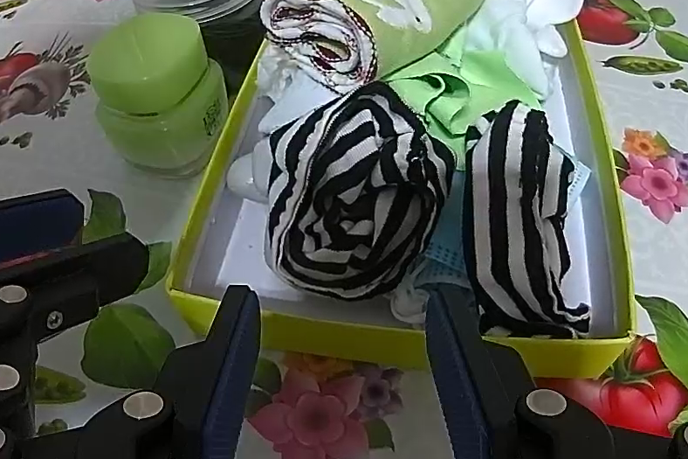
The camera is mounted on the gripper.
the green-lidded jar or the yellow tray at <324, 330> farther away: The green-lidded jar
the black-and-white striped cloth at <358, 177> width (real): 0.06 m
camera depth of the green towel at <377, 3>: 0.19 m
the yellow tray at <324, 330> → the green-lidded jar at <154, 79> length: 0.12 m
